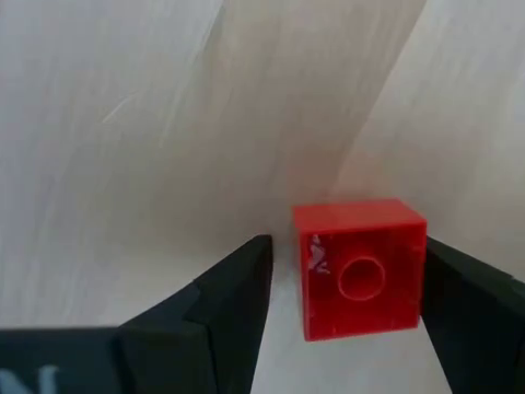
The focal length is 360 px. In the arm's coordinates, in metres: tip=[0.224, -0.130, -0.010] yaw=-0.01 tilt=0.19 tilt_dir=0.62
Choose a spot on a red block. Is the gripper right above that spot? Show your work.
Red block: pixel (359, 268)
Where the gripper would land: (336, 255)
Offset right in the picture ≈ 0.002 m
Offset up in the picture ≈ 0.003 m
Picture right, in the arm's axes = (cos(yaw), sin(yaw)) = (cos(-0.01), sin(-0.01)) = (1.000, -0.010)
Picture up, in the arm's axes = (-sin(yaw), cos(yaw)) = (0.010, 1.000)
Move = offset right × picture right + offset up × picture up = 0.002 × (1.000, -0.010) + 0.003 × (0.010, 1.000) = (0.002, 0.003) m
New position = tip + move = (0.224, -0.130) + (0.002, 0.003) = (0.226, -0.127) m
Length of the move = √(0.002² + 0.003²) = 0.004 m
Lined up (within 0.02 m)? 0.004 < 0.02, so yes
